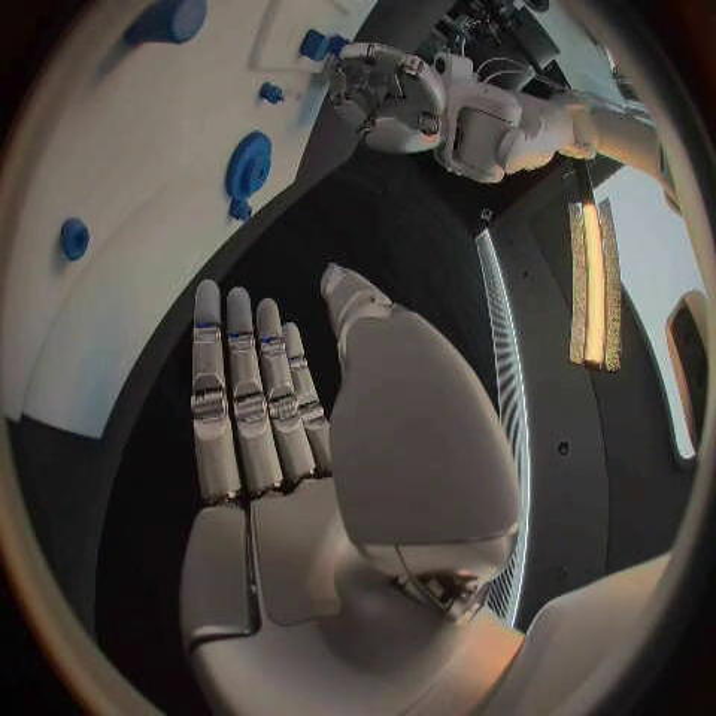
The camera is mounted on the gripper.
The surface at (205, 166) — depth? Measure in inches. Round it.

I'd estimate 4 inches.

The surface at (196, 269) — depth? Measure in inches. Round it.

Approximately 7 inches.

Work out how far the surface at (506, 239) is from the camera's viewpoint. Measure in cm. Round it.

It's about 167 centimeters away.

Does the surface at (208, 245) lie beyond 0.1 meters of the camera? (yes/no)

yes

